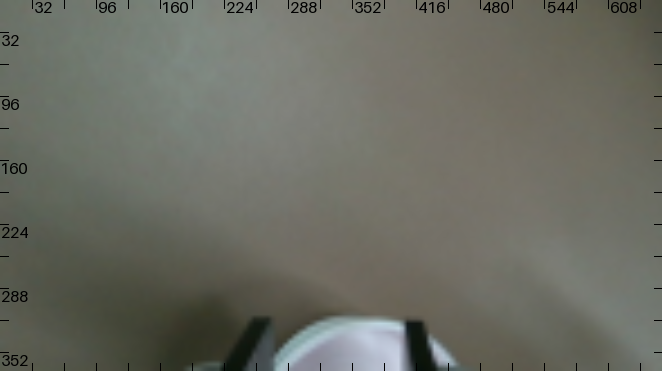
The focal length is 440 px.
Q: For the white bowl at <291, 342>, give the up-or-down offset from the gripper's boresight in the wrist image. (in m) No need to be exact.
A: Down: 0.04 m.
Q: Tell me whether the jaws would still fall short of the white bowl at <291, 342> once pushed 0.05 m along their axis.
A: Yes.
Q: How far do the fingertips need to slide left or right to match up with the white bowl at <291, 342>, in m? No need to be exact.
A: Left: 0.03 m.
